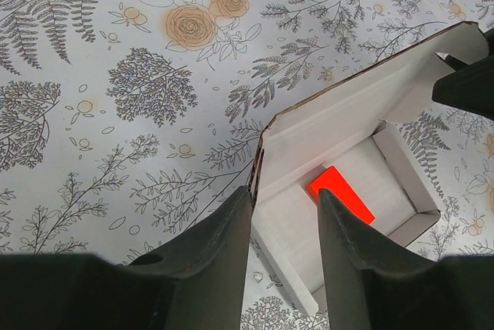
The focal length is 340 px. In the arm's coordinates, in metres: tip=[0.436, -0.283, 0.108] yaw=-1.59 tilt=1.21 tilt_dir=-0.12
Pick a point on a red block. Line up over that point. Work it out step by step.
Red block: at (329, 181)
Where the gripper would land: (250, 219)
Offset right in the image ~ 0.054 m
Offset up in the image ~ 0.028 m
Image right, in the arm's axes = (cos(yaw), sin(yaw)) = (cos(-1.59), sin(-1.59)) = (-0.019, -1.000)
Image up, in the arm's axes = (-sin(yaw), cos(yaw)) = (1.000, -0.019)
Move = offset right * image right + offset up * image up = 0.054 * (-0.019, -1.000) + 0.028 * (1.000, -0.019) = (0.027, -0.055) m
New position = tip + move = (0.436, -0.283) + (0.027, -0.055) = (0.463, -0.338) m
Distance to move = sqrt(0.027**2 + (-0.055)**2) = 0.061 m
Lined up before moving (within 0.02 m)? 0.061 >= 0.02, so no
